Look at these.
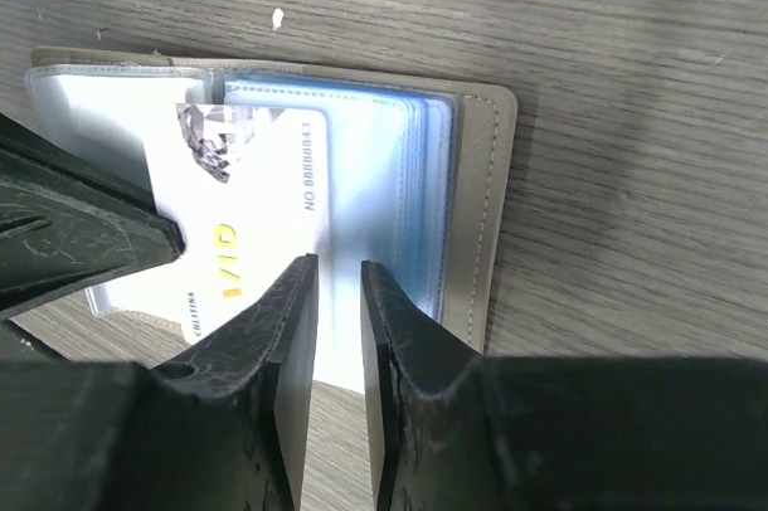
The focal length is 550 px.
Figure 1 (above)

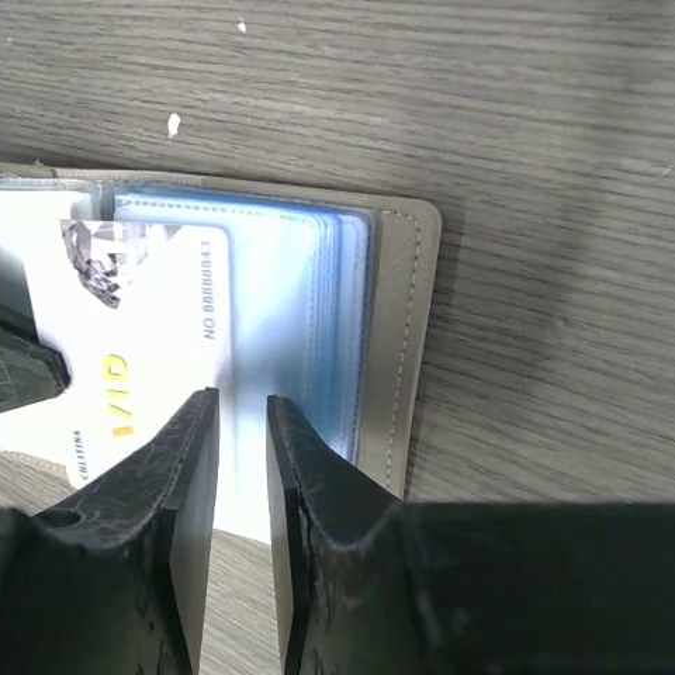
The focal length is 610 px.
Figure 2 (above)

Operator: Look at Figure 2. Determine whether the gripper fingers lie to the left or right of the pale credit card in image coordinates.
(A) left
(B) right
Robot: B
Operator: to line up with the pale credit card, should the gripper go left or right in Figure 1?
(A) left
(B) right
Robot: A
